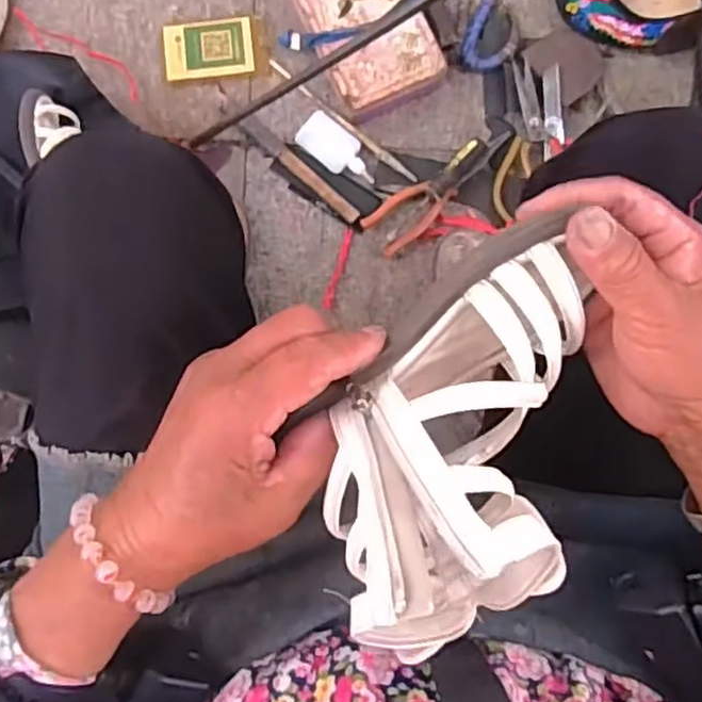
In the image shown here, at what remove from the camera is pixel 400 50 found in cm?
72.0

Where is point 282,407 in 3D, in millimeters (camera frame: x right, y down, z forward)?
(-26, 19, 263)

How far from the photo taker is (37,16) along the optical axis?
2.434 feet

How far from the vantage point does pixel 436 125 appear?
76.1 centimetres

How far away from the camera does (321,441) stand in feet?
0.938

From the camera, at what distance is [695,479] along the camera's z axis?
0.315 metres

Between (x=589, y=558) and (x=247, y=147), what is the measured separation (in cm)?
56.5

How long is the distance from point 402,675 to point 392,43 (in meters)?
0.623

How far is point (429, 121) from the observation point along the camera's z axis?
0.763 m

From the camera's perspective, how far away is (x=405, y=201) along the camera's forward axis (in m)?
0.739

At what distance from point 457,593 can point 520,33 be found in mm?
651

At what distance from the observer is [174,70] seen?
75.1 cm

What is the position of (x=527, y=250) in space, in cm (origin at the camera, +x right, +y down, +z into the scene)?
(6.9, -4.1, 27.7)

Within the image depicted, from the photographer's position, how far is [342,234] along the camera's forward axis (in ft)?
2.478

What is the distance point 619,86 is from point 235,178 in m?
0.428

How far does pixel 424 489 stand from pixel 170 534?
0.096 metres

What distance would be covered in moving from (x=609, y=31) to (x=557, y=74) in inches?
2.86

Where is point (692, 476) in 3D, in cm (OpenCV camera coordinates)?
(14.9, 5.3, 31.5)
